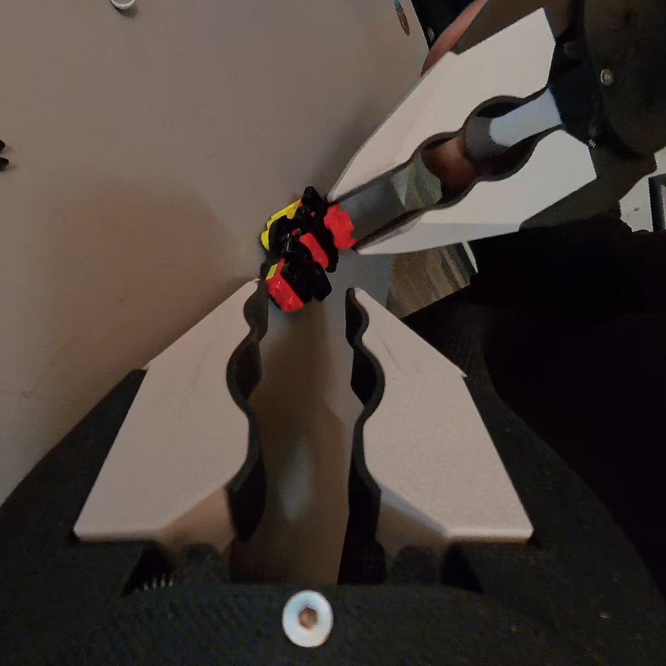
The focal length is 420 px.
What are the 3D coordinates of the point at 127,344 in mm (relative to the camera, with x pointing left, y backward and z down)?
(56, -111, 3)

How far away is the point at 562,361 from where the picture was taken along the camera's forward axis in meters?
0.257

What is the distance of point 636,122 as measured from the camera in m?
0.172

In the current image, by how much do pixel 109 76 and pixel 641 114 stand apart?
0.195m

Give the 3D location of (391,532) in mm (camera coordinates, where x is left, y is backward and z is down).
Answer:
(-10, -72, 34)

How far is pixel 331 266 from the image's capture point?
16.6 cm

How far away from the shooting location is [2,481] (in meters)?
0.083

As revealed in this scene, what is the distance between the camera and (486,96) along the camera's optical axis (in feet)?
0.500

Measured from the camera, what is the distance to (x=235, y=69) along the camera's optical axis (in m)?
0.177

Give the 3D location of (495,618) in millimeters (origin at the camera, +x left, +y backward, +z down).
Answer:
(-19, -51, 34)

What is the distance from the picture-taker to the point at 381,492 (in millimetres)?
70

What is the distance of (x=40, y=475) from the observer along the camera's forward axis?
69 millimetres

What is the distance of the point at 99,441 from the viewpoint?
0.250 feet
